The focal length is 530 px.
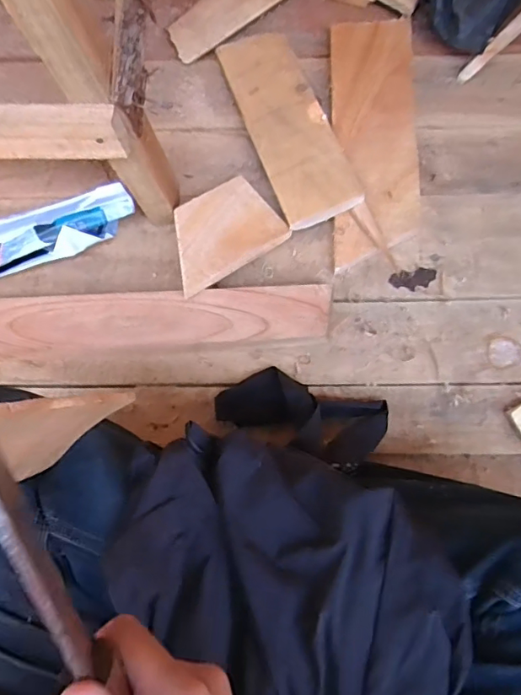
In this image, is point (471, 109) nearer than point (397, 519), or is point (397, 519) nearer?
point (397, 519)

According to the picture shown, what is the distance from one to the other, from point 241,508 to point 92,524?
98 millimetres

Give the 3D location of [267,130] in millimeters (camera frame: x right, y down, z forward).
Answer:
(8, -248, 610)

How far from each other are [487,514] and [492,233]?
33.1cm

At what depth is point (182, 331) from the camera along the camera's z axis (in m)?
0.56

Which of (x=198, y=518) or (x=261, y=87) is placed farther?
(x=261, y=87)

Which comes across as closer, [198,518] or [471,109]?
[198,518]

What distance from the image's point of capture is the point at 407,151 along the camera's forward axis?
599 millimetres

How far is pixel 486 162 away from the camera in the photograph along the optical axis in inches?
24.51

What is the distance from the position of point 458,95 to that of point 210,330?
41.5 cm

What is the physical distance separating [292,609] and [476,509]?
0.17 metres

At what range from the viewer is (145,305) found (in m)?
0.56

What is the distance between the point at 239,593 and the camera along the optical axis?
0.35 metres

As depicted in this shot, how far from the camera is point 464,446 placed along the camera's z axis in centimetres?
55.0

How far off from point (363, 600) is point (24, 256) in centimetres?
47.0

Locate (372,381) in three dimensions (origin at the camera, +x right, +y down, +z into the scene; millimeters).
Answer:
(119, 36, 569)

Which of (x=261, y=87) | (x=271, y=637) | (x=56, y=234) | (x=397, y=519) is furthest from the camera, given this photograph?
(x=261, y=87)

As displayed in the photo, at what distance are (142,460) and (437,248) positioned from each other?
404 millimetres

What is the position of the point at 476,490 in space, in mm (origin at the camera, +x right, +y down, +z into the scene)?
(184, 121, 454)

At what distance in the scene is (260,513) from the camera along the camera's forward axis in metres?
0.37

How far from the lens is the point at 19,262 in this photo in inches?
22.65

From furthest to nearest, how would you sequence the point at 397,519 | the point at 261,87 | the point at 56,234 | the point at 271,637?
the point at 261,87 → the point at 56,234 → the point at 397,519 → the point at 271,637

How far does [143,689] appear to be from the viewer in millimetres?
208
